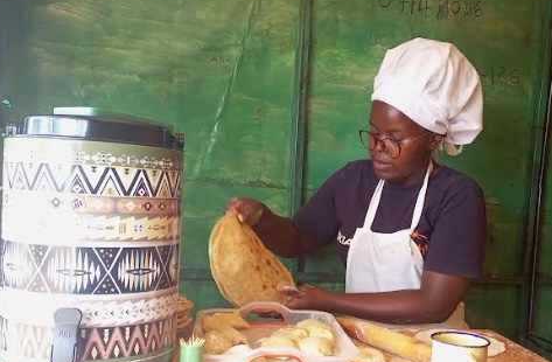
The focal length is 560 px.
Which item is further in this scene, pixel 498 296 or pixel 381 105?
pixel 498 296

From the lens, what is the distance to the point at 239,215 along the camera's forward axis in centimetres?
168

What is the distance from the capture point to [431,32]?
2.29 meters

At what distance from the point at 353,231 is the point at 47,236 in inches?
51.1

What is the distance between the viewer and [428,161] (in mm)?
1870

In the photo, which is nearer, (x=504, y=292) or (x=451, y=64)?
(x=451, y=64)

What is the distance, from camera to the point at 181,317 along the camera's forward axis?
1299mm

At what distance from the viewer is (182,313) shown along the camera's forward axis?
1.30 m

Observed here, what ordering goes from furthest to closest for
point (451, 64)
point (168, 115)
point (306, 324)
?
point (168, 115)
point (451, 64)
point (306, 324)

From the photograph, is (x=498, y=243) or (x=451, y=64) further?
(x=498, y=243)

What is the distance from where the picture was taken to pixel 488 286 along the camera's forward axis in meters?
2.44

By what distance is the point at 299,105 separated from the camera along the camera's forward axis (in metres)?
2.18

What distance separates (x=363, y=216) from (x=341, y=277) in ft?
1.33

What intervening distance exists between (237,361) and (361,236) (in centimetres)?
96

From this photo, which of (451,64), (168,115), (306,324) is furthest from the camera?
(168,115)

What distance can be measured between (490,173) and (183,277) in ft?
4.57

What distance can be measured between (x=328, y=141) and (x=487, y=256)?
90 centimetres

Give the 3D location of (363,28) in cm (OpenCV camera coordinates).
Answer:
(35, -61, 223)

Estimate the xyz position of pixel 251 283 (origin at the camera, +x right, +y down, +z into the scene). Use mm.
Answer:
(-67, 284, 1548)

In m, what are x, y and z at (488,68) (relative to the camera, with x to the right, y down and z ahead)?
(0.92, -0.49, 2.37)

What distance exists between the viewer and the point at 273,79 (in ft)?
7.15

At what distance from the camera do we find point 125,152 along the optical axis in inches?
33.3

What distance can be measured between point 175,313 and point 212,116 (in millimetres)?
1253
